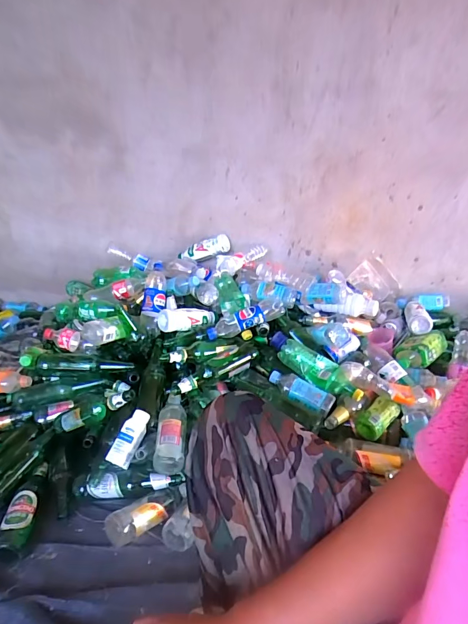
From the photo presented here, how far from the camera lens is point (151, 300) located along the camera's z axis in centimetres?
113.0

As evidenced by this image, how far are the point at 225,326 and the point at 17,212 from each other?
3.175 ft

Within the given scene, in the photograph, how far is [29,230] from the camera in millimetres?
1463

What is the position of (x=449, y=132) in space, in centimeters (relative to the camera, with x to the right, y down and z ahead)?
(64.6, -53.6, 119.5)

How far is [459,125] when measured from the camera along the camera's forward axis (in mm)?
1188

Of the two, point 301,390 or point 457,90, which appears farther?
point 457,90

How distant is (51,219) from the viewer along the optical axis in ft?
4.65

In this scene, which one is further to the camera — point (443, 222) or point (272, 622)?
point (443, 222)

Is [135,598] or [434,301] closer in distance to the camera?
[135,598]

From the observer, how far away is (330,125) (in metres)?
1.21

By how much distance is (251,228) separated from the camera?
1347 mm

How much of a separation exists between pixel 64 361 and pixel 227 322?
470mm

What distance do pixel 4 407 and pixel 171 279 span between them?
2.011ft

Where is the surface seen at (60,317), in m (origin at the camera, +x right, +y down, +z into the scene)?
(-0.546, 0.020, 1.167)

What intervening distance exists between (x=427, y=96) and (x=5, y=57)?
1334 mm

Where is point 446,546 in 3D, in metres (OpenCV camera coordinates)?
(0.128, 0.141, 0.221)

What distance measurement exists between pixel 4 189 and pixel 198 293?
86.4cm

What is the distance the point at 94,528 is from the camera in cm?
81.5

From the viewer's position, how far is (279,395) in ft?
3.17

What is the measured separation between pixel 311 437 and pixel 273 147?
1.01 meters

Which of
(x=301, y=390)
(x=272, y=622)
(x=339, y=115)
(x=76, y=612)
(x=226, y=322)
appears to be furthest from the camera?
(x=339, y=115)

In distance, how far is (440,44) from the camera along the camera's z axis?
113.0cm

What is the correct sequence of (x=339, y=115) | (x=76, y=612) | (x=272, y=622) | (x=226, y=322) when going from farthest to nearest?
(x=339, y=115) → (x=226, y=322) → (x=76, y=612) → (x=272, y=622)
